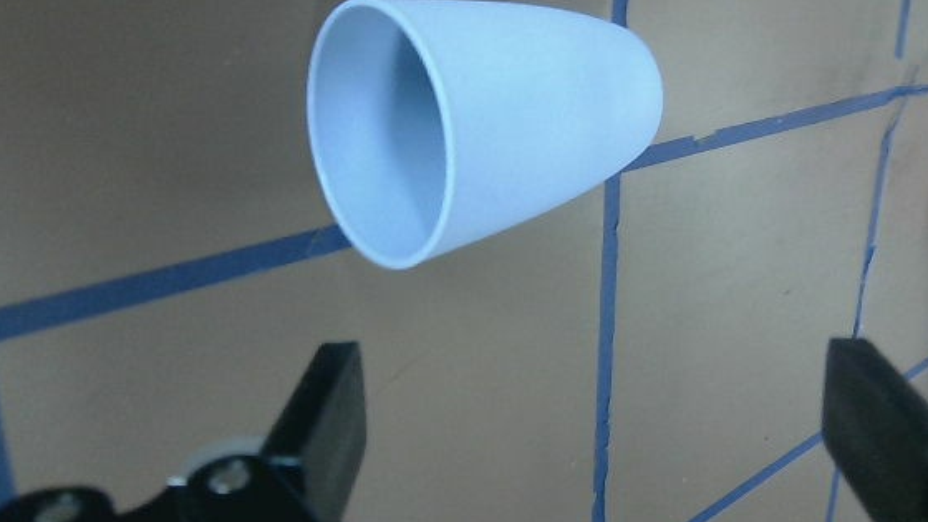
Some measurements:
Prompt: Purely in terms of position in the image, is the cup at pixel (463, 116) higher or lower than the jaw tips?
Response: Higher

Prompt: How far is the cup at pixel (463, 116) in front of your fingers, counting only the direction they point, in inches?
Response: Around 2.2 in

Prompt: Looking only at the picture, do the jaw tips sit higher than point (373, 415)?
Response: Yes

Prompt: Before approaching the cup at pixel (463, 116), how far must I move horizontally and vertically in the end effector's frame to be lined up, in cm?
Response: Left 3.3 cm, then up 4.1 cm

